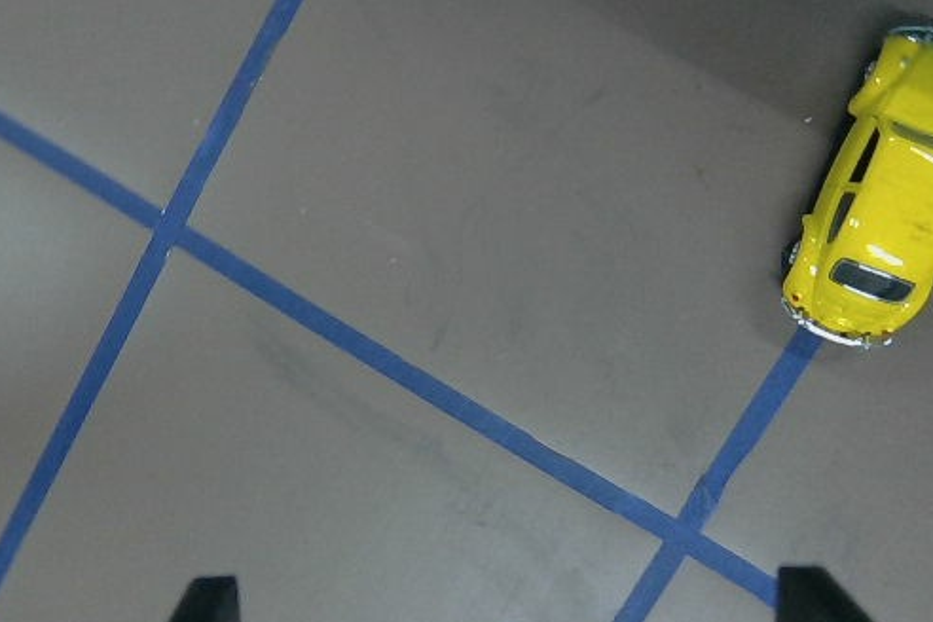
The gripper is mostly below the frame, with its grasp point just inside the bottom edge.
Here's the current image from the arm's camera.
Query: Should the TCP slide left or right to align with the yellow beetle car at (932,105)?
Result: right
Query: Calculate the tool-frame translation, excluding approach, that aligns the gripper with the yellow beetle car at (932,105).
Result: right: 154 mm and up: 102 mm
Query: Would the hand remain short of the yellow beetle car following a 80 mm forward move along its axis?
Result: yes
